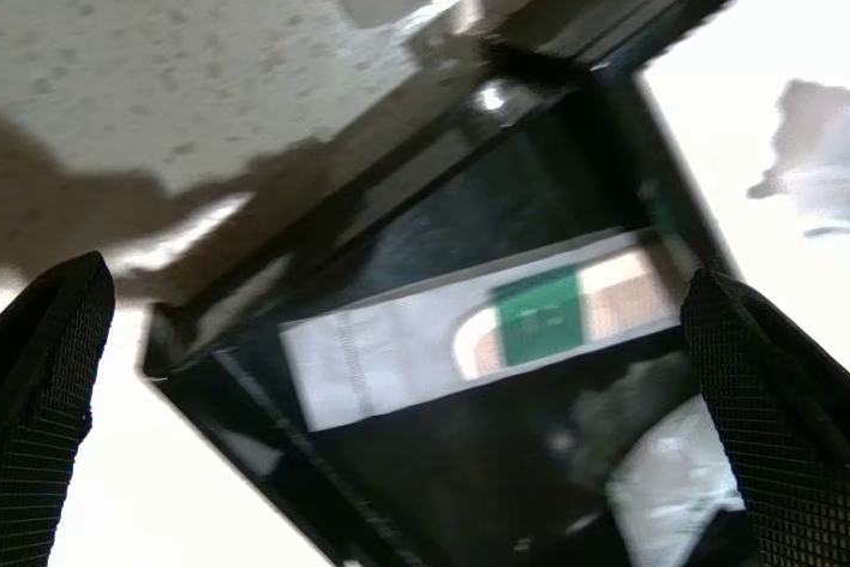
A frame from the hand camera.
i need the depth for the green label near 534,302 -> Approximately 0.242 m.
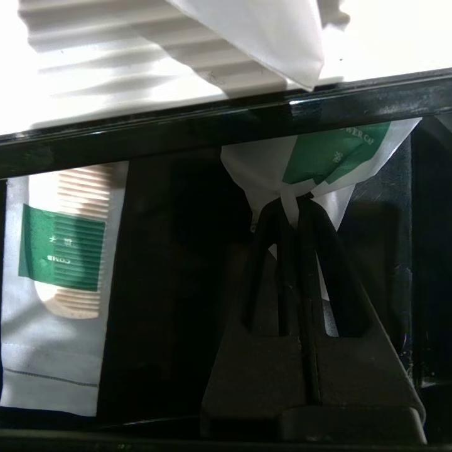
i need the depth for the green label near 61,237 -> Approximately 0.144 m.
